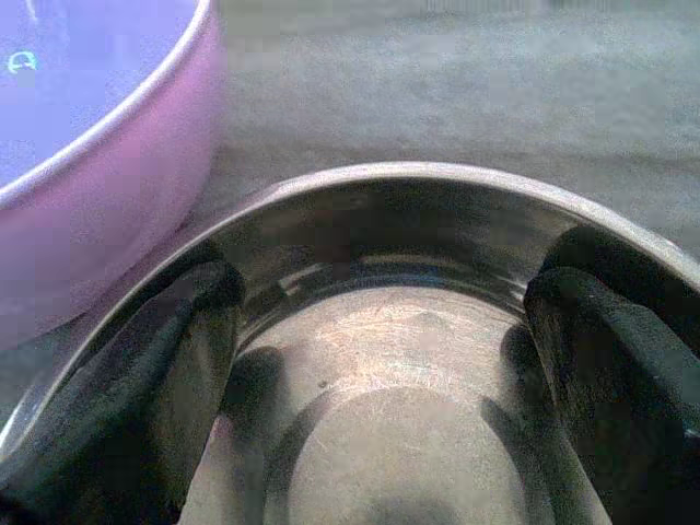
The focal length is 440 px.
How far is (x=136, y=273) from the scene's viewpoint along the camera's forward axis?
91 millimetres

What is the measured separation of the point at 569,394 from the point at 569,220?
0.04m

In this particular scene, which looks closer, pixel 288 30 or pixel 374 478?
pixel 374 478

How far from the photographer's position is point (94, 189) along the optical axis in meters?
0.08

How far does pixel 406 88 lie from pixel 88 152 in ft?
0.39

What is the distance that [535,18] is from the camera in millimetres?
181

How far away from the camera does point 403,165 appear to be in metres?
0.10

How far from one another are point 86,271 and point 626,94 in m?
0.17

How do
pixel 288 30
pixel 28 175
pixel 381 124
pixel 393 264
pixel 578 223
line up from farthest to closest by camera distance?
pixel 288 30 > pixel 381 124 > pixel 393 264 > pixel 578 223 > pixel 28 175

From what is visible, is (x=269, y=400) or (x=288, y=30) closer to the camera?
(x=269, y=400)

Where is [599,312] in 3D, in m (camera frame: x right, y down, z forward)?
(0.040, 0.009, 0.071)

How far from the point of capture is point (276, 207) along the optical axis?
98mm

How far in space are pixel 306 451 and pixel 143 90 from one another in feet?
0.27

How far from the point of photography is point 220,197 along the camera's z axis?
0.437 feet

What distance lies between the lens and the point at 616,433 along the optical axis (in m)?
0.07

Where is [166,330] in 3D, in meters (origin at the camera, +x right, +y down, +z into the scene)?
(-0.028, 0.011, 0.067)

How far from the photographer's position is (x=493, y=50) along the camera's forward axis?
170 mm

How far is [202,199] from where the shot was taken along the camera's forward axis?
5.26 inches

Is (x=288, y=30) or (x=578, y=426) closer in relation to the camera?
(x=578, y=426)

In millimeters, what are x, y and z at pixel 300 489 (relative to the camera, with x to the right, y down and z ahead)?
(-11, 49, 93)

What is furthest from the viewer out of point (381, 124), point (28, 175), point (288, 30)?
point (288, 30)

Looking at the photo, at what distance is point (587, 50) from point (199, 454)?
18.4 cm

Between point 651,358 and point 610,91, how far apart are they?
0.409ft
